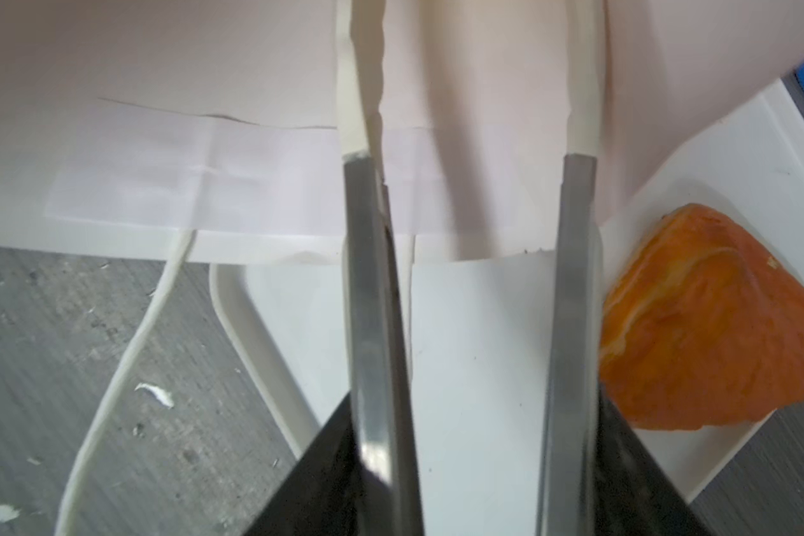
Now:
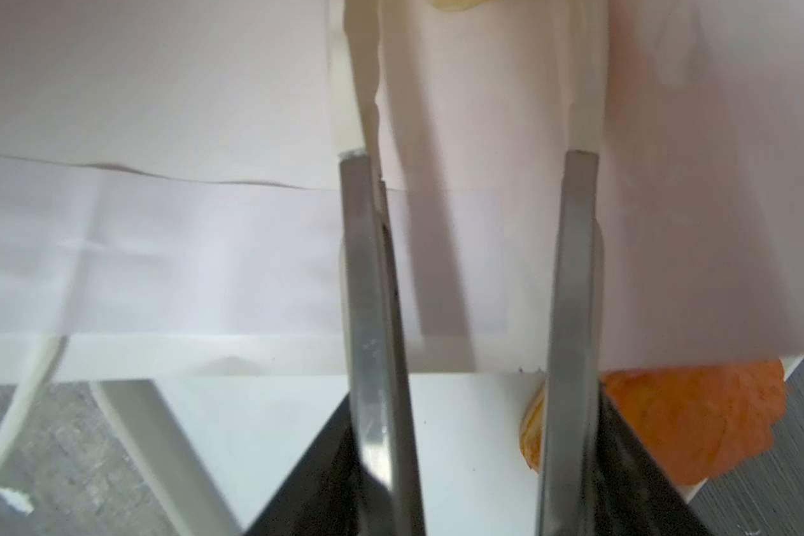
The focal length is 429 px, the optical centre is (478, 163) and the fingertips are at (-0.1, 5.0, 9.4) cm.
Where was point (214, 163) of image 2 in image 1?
[291, 113]
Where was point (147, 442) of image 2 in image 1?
[245, 338]
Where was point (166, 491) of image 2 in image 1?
[265, 386]
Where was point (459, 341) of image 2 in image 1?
[480, 236]
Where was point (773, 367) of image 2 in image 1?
out of view
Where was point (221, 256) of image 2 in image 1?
[303, 181]
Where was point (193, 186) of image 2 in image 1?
[277, 131]
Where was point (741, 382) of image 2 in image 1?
[776, 322]
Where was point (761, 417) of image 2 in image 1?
[802, 362]
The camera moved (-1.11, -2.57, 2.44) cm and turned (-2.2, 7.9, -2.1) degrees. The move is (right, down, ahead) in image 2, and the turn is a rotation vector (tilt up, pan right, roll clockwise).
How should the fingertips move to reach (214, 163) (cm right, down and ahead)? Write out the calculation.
In image 1: (291, 113)
Lens distortion: small
Corrected for the turn = (291, 113) rotated by (2.2, -7.9, 2.1) degrees = (217, 83)
Shift in y = 83 - 163 = -80 px
Pixels from centre = 83 - 163 = -80 px
Depth = (focal length × move down - pixels from centre × move ahead) / shift = (429 × (-2.57) - (-80) × 2.44) / (-80) = (-1102.53 - (-195.2)) / (-80) = -907.33 / (-80) = 11.3 cm
Right of the camera = (x - centre x) × depth / focal length = (214 - 478) × 11.3 / 429 = -7.0 cm
Down from the camera = (y - centre y) × depth / focal length = (163 - 163) × 11.3 / 429 = 0.0 cm
Offset = (right, down, depth) - fingertips = (-7.0, 0.0, 11.3) - (-0.1, 5.0, 9.4) = (-6.9, -5.0, 1.9) cm
Between the fingers? no
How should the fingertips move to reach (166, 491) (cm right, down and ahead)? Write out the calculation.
In image 1: (265, 386)
Lens distortion: small
Corrected for the turn = (265, 386) rotated by (2.2, -7.9, 2.1) degrees = (182, 374)
Shift in y = 374 - 491 = -117 px
Pixels from centre = 374 - 163 = 211 px
Depth = (focal length × move down - pixels from centre × move ahead) / shift = (429 × (-2.57) - 211 × 2.44) / (-117) = (-1102.53 - 514.84) / (-117) = -1617.37 / (-117) = 13.8 cm
Right of the camera ≈ -10.0 cm
Down from the camera ≈ 9.9 cm
Offset = (right, down, depth) - fingertips = (-10.0, 9.9, 13.8) - (-0.1, 5.0, 9.4) = (-9.9, 4.9, 4.4) cm
Between the fingers? no
